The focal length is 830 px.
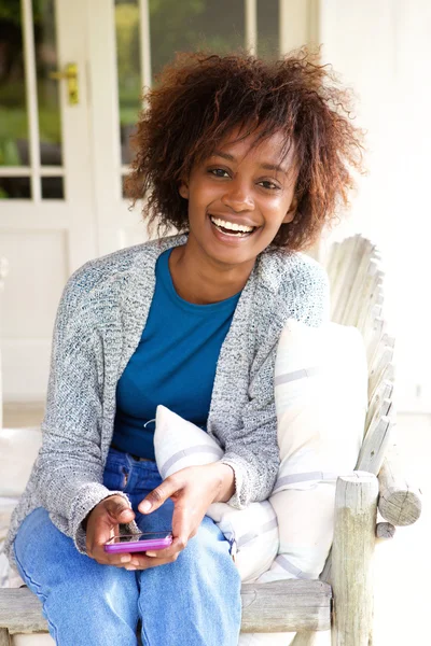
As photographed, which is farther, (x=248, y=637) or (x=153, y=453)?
(x=153, y=453)

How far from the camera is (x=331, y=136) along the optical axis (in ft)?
5.46

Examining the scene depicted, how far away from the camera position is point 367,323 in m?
1.91

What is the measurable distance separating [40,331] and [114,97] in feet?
3.94

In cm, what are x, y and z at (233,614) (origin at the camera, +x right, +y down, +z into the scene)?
(3, 47, 134)

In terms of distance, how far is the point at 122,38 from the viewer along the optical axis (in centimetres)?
391

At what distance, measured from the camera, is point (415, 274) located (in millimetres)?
3842

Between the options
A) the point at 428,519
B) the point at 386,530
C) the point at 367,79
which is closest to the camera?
the point at 386,530

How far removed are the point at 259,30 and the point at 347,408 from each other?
2817 mm

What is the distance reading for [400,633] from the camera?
7.42ft

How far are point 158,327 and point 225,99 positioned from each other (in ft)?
1.52

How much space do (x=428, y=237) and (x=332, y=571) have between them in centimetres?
265

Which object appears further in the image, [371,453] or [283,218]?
[283,218]

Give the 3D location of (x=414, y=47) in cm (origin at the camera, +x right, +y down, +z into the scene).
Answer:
(88, -122, 367)

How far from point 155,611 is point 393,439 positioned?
54cm

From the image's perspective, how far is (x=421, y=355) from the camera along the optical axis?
3916 mm

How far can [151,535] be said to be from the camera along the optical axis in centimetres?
135

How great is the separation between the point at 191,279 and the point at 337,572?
64 cm

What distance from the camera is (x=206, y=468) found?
4.61 feet

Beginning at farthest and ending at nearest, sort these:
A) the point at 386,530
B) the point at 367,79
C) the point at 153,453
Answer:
the point at 367,79
the point at 153,453
the point at 386,530

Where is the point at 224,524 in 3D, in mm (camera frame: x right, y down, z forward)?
(16, 356, 1464)

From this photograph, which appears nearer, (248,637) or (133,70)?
(248,637)

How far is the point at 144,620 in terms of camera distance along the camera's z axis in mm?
1312
